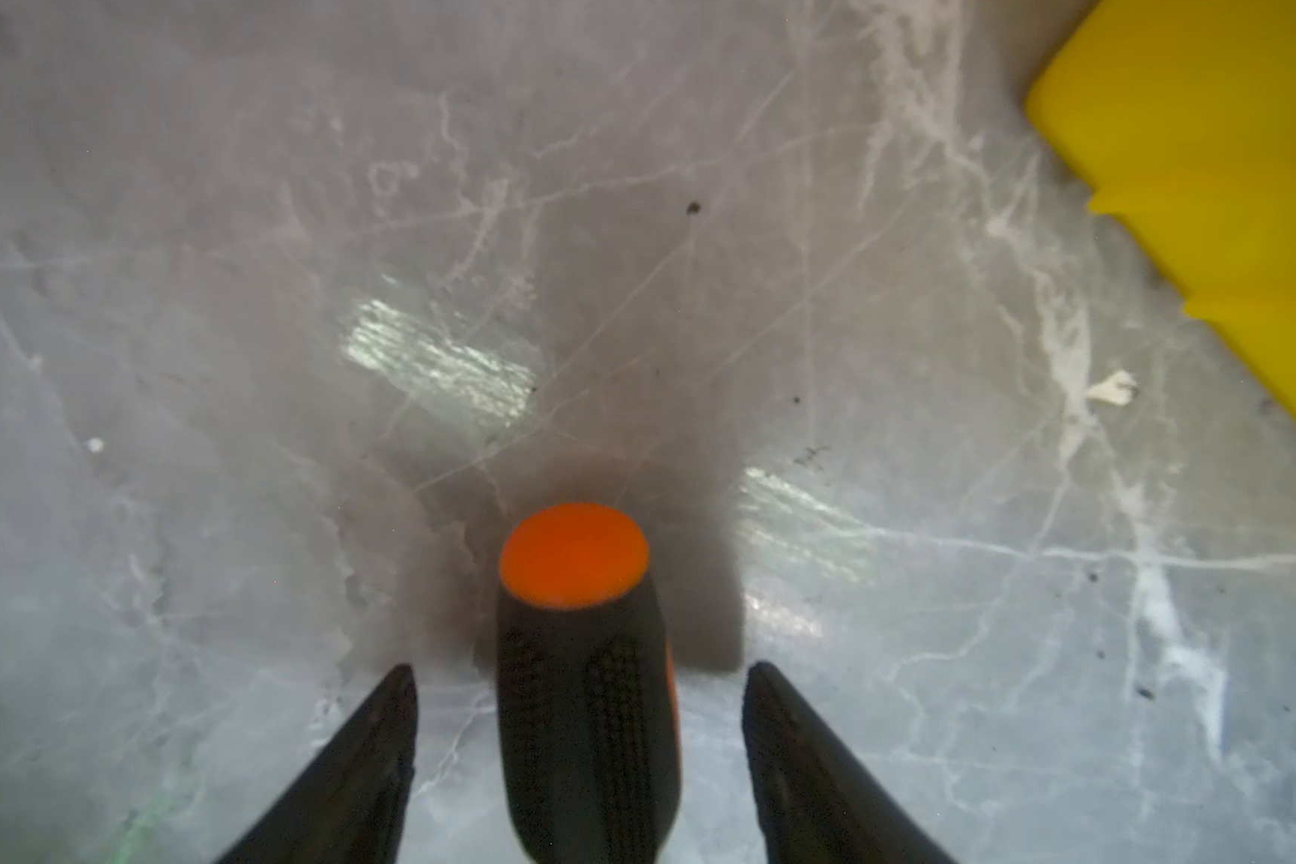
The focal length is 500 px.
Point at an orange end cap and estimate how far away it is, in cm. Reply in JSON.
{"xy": [574, 553], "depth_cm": 7.4}
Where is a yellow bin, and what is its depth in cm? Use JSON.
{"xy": [1173, 101], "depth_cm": 5.8}
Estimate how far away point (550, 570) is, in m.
0.073
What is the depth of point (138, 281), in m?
0.085
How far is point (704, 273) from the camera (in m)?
0.084
